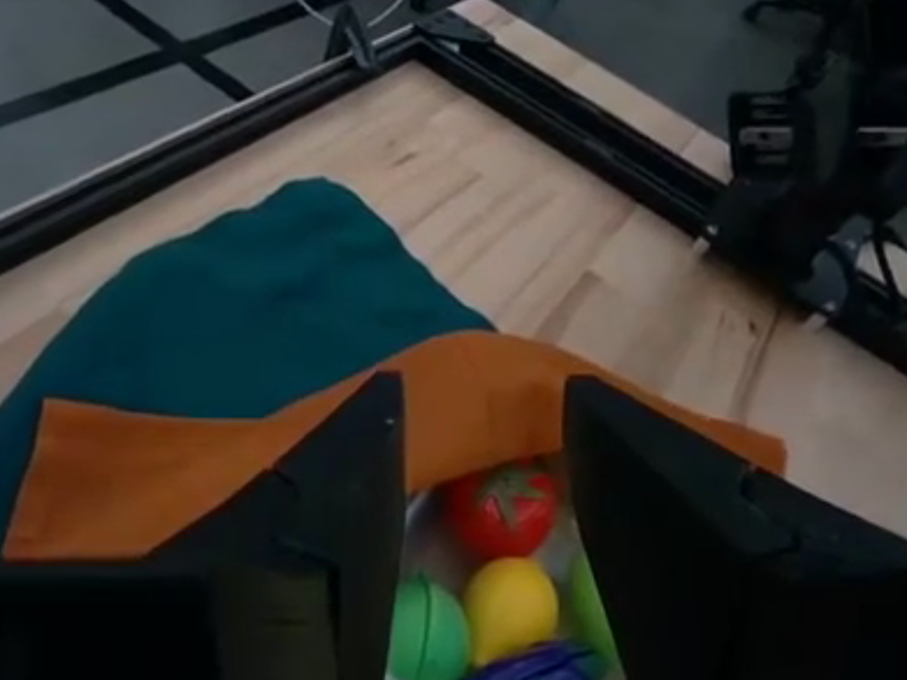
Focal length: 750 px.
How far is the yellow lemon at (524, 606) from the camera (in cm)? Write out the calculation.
Actual size ≈ 4.1 cm
Opposite edges: (468, 615), (557, 602)
Size in the image = √((557 - 468)² + (615 - 602)²) = 90 px
Distance from the camera = focal length × actual size / size in the image = 750 × 4.1 / 90 = 34.2 cm
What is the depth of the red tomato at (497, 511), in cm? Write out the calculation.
Actual size ≈ 5.4 cm
Opposite edges: (445, 515), (556, 507)
Size in the image = √((556 - 445)² + (515 - 507)²) = 111 px
Distance from the camera = focal length × actual size / size in the image = 750 × 5.4 / 111 = 36.5 cm
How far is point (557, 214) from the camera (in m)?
0.61
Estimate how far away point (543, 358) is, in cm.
39.1
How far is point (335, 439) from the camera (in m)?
0.08
